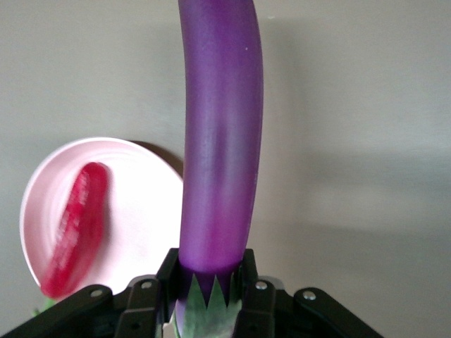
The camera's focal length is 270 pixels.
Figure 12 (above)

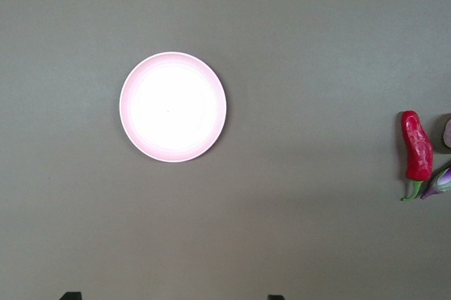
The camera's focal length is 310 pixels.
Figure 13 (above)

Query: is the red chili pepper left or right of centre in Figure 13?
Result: right
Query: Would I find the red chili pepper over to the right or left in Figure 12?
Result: left
